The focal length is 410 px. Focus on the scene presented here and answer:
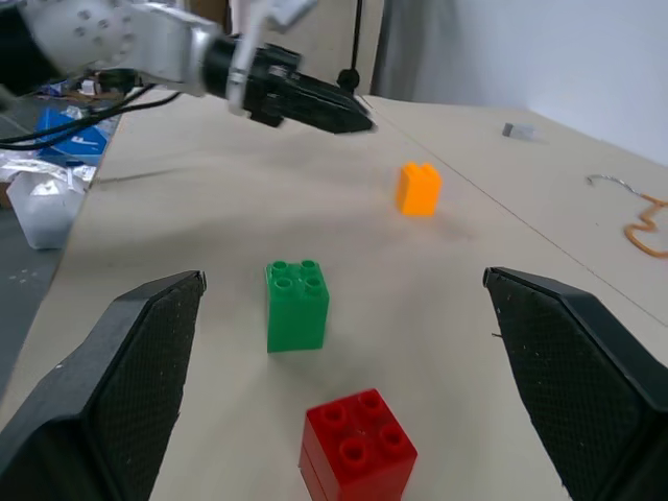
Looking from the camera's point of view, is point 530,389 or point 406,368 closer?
point 530,389

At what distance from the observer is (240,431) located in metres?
0.189

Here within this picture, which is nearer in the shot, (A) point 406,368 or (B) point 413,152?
(A) point 406,368

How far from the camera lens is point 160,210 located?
34.7 centimetres

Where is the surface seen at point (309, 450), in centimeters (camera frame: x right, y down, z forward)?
(-0.7, 7.9, 16.0)

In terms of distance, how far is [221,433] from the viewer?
187mm

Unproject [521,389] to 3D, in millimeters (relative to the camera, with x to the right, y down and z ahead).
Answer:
(41, 30, 88)

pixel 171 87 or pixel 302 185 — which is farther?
pixel 302 185

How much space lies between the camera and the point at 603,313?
72 mm

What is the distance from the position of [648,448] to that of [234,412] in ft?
0.569

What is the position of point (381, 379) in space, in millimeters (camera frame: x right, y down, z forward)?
(29, 72, 225)

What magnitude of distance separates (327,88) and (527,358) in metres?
0.268

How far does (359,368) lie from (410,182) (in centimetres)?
20.3

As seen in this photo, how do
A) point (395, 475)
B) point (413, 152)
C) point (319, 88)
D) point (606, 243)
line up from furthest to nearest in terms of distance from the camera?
point (413, 152)
point (606, 243)
point (319, 88)
point (395, 475)

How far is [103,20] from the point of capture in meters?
0.273

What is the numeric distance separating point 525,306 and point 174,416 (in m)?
0.076

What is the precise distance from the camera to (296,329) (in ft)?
0.738

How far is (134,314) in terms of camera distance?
0.072 metres

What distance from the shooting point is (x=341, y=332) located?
252mm

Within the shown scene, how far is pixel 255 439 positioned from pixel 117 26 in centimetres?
27.9

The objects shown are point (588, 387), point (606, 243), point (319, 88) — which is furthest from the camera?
point (606, 243)

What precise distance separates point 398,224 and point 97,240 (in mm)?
246

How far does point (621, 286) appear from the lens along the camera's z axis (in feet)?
1.083
